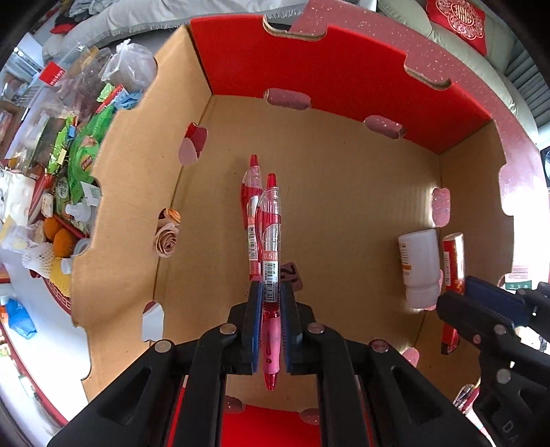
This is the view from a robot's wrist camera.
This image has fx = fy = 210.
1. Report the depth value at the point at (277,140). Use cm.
19 centimetres or so.
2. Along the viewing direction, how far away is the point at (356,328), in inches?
The camera is 7 inches from the point at (356,328).
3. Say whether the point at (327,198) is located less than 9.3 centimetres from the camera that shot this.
No
